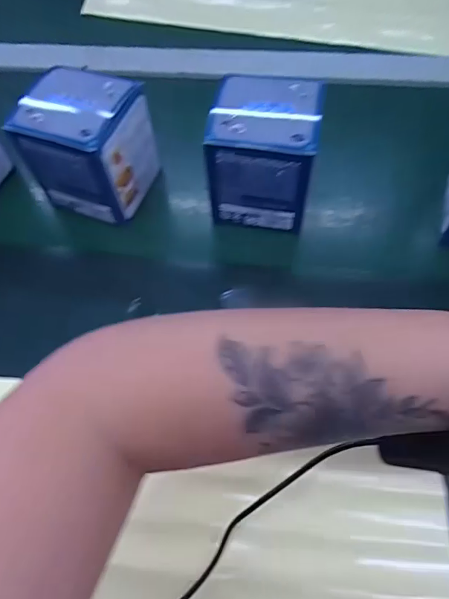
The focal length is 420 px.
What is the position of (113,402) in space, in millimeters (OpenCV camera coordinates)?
(-39, 36, 146)

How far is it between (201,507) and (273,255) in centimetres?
21.9

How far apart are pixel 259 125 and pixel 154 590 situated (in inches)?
12.38

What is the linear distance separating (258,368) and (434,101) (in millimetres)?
361

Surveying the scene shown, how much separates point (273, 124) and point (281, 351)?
0.698 ft

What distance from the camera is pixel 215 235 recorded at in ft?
1.27

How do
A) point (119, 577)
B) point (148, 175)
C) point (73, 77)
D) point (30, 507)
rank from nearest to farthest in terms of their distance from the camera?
1. point (30, 507)
2. point (119, 577)
3. point (73, 77)
4. point (148, 175)

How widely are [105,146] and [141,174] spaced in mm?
64

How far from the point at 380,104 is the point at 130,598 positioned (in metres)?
0.45

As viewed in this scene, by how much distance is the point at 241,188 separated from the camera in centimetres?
33.8

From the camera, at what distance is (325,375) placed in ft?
0.47

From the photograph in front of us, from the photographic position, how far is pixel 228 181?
33.5cm

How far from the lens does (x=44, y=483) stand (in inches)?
4.96

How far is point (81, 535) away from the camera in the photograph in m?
0.13

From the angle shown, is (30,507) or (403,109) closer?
(30,507)

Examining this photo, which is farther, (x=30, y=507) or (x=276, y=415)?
(x=276, y=415)

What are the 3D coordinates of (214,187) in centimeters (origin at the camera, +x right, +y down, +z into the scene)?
(-0.8, -9.2, 34.4)

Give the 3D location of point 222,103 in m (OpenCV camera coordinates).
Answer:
(-0.001, -0.146, 0.313)

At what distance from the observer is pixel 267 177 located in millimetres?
318

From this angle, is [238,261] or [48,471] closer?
[48,471]

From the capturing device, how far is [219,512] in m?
0.27

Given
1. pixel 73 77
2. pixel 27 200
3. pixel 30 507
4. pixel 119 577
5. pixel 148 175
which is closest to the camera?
pixel 30 507

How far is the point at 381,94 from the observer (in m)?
0.40
